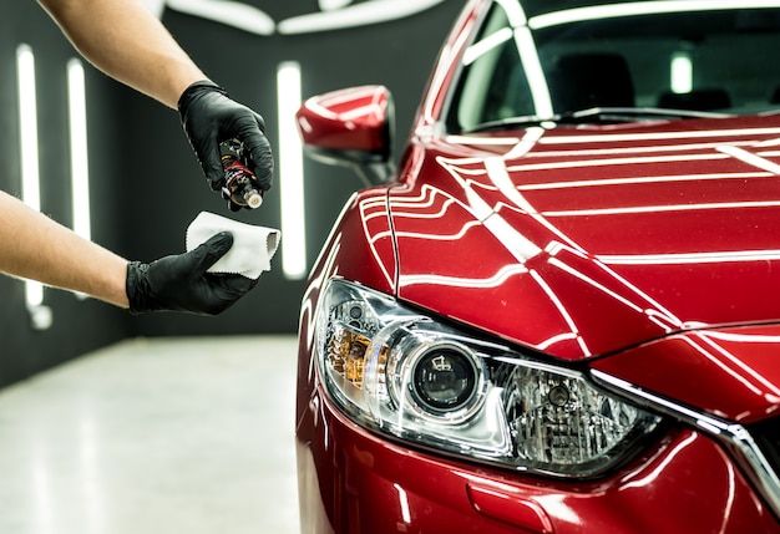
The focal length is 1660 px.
Input: Relative to the camera, is the headlight lens nearer than the folded cloth located at (243,244)?
Output: yep
Input: What's the z-distance of the red side mirror housing from the camera, in cm? Number only.
Output: 359
Input: Which lies at the greater depth: point (566,387) or point (140,284)?
Output: point (140,284)
